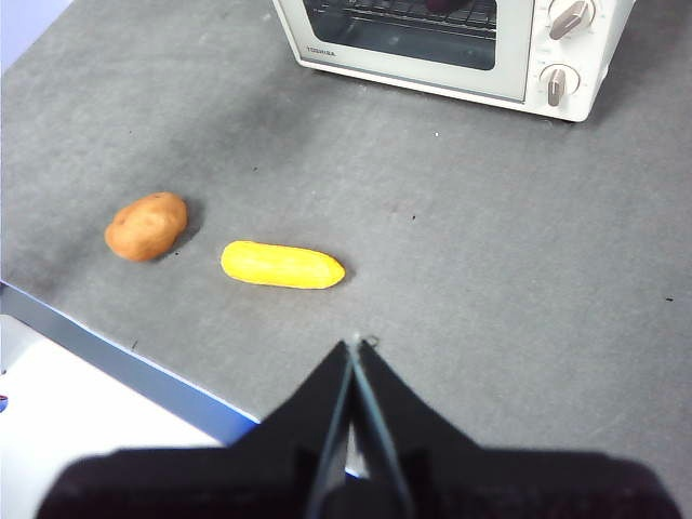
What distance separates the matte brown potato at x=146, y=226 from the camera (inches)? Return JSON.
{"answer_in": 21.0}
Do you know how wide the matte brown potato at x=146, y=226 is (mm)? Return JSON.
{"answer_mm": 65}
